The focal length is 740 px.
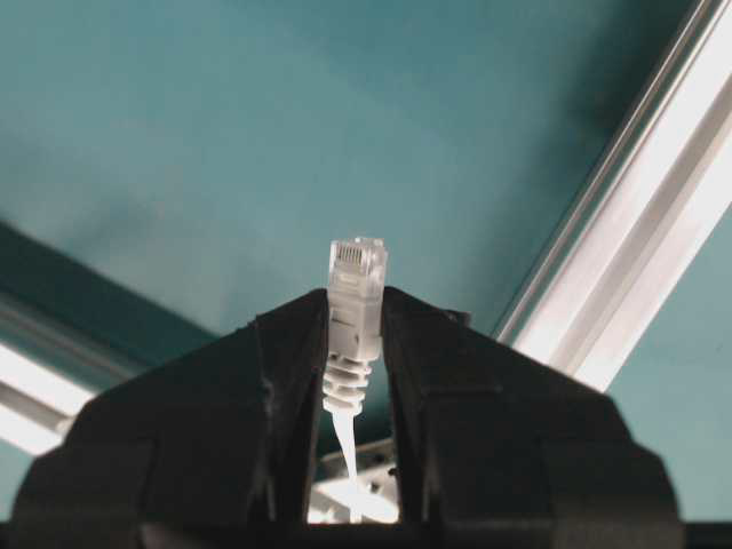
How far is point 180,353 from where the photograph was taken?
0.254m

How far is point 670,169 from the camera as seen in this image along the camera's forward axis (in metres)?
0.201

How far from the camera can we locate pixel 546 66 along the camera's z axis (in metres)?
0.223

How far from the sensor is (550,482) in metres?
0.073

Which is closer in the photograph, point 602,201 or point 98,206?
point 602,201

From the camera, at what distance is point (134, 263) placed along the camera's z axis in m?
0.248

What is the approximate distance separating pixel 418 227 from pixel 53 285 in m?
0.125

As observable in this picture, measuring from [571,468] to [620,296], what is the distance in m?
0.145

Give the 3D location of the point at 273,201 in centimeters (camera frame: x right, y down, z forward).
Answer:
(-2.8, -2.7, 23.9)

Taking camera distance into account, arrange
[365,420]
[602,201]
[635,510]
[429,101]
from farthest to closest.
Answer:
[365,420], [429,101], [602,201], [635,510]

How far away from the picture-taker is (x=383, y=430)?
0.252 metres

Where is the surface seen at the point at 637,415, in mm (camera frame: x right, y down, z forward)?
(90, 42, 241)

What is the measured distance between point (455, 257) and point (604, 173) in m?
0.052

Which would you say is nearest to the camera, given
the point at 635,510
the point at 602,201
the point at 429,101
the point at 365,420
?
the point at 635,510

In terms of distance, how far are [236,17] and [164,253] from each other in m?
0.079

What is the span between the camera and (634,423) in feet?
0.794

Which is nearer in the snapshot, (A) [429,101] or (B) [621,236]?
(B) [621,236]

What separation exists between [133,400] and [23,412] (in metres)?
0.169

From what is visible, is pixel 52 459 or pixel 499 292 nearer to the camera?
pixel 52 459

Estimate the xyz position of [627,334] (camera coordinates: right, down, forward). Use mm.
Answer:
(75, 14, 210)

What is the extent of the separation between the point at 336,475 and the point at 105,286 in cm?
10.0

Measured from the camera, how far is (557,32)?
0.220 meters

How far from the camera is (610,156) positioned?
0.714 feet
